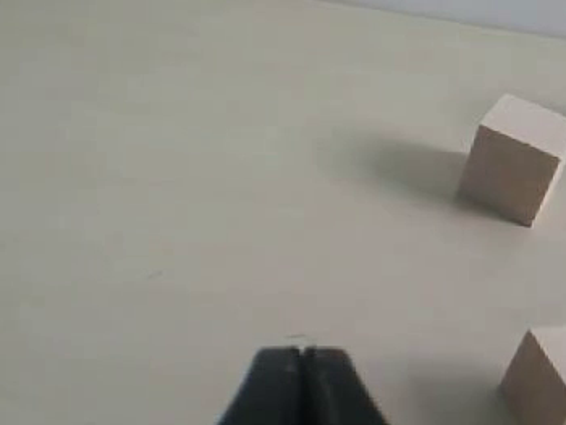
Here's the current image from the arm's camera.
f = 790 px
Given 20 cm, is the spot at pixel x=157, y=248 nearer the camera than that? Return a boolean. false
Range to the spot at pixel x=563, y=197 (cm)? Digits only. 48.4
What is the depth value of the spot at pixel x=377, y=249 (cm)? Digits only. 41.7
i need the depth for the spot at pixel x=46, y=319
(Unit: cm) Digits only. 34.6
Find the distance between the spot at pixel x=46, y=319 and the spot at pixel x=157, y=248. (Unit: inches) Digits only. 2.6
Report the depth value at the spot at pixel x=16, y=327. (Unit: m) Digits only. 0.341
